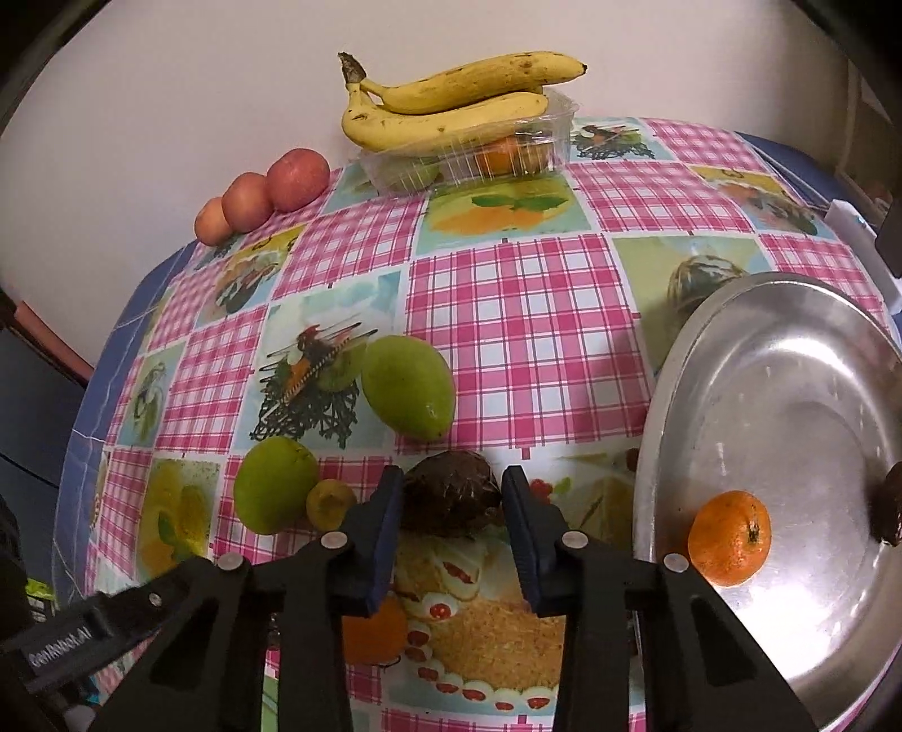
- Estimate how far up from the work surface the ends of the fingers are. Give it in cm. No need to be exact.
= 2
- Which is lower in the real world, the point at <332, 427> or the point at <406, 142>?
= point at <332, 427>
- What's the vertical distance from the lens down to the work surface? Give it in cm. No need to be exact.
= 15
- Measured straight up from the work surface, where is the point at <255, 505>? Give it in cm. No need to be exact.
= 3
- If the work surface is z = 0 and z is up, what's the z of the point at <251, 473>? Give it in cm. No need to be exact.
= 4
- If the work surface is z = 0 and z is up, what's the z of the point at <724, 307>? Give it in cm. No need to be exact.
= 3
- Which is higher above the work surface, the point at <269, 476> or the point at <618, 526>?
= point at <269, 476>
